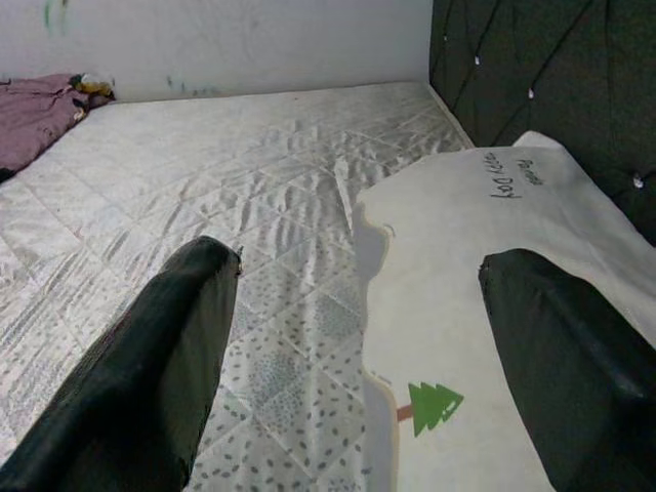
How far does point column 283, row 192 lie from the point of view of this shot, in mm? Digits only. 867
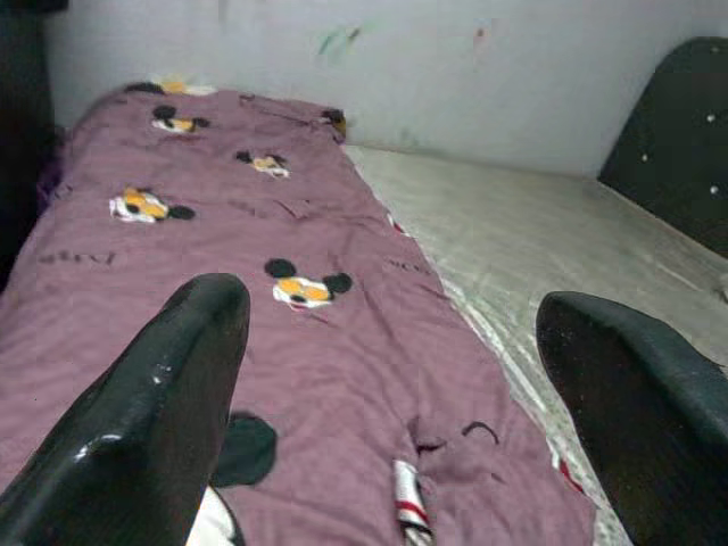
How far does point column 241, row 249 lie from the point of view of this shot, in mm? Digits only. 772
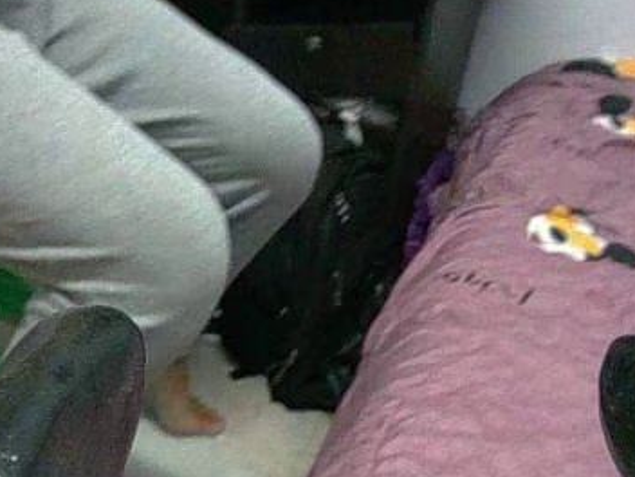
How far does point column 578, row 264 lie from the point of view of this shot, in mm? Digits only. 829
